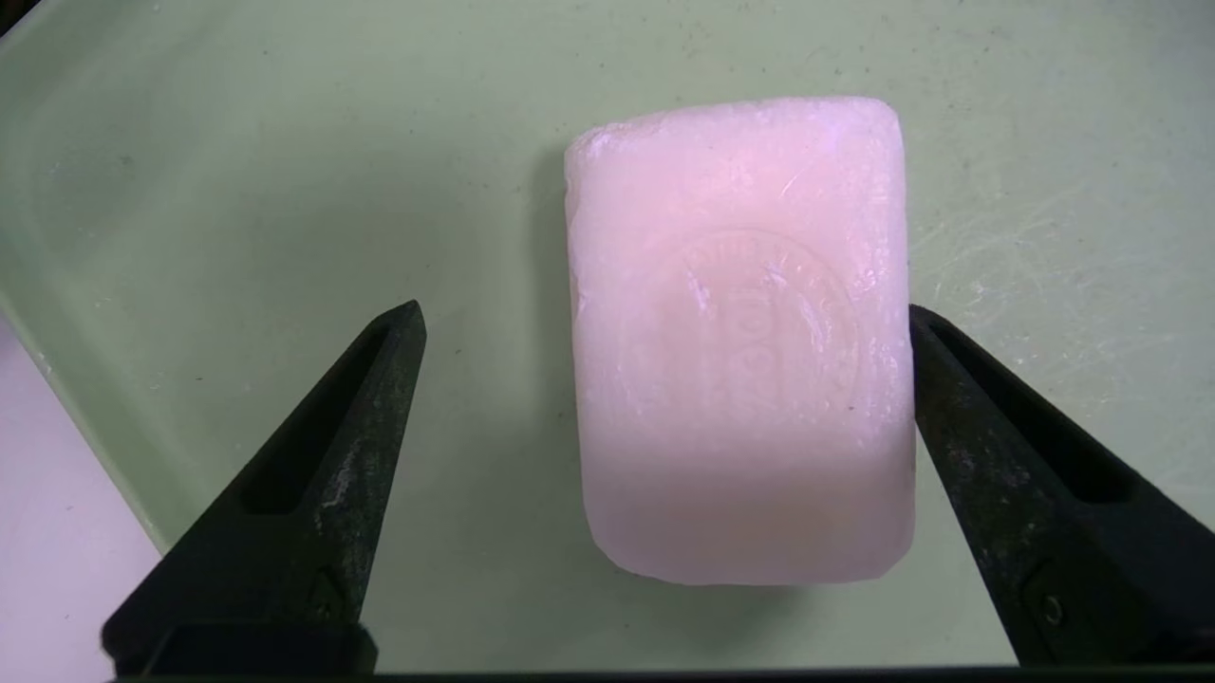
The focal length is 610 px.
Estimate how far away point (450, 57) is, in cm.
13.7
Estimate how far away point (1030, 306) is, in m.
0.122
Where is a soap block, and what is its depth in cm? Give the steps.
Position in the image: (736, 221)
Edge pixels: (731, 105), (751, 583)
Apparent size = √((751 - 731)² + (583 - 105)²) = 478 px
Physical size ≈ 8.2 cm
Distance from the camera = focal length · physical size / apparent size = 610 · 8.2 / 478 = 10.5 cm
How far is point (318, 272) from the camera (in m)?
0.145
